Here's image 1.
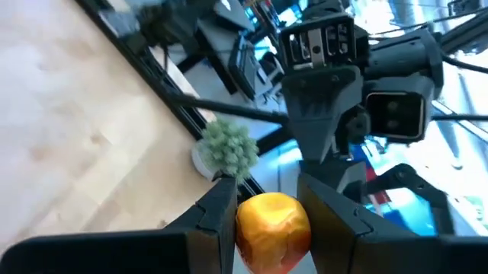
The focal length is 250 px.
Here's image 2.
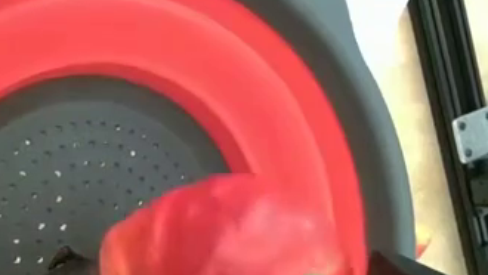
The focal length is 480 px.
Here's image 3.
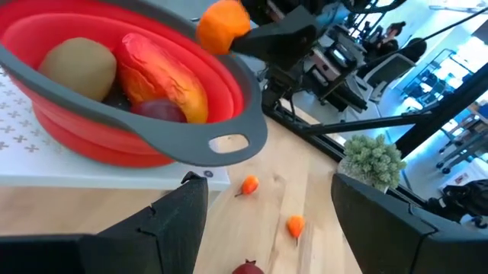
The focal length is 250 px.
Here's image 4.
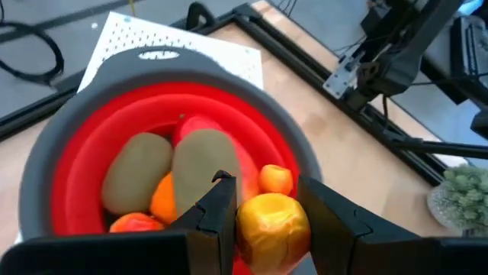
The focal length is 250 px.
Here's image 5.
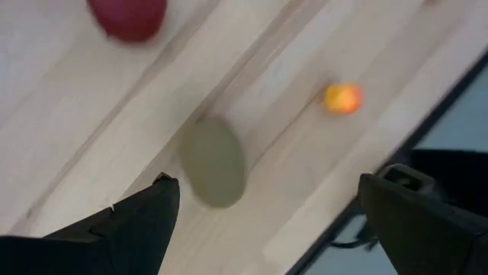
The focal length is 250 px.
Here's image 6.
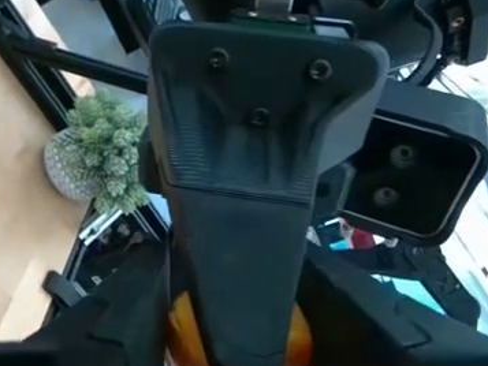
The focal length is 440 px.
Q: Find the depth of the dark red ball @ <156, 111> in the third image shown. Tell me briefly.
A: Somewhere near 18.3 centimeters.
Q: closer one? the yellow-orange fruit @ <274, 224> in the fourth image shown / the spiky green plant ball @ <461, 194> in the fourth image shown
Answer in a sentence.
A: The closer one is the yellow-orange fruit.
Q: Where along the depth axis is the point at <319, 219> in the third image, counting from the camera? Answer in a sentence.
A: That's 48.2 centimeters.
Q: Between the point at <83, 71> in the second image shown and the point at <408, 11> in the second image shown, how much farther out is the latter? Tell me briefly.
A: 38.8 centimeters.
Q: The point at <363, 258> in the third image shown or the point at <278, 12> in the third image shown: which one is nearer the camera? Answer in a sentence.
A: The point at <363, 258> in the third image shown is closer.
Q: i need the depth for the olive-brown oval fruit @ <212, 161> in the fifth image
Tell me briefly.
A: About 16.8 centimeters from the camera.
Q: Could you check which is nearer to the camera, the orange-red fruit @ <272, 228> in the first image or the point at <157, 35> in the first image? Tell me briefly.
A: the orange-red fruit @ <272, 228> in the first image
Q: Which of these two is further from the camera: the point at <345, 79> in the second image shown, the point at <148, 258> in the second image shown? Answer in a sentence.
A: I think the point at <345, 79> in the second image shown.
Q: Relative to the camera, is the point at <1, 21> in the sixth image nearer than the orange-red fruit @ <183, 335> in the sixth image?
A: No.
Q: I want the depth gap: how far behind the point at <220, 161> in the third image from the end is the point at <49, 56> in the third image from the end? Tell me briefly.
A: About 116.5 centimeters further away.
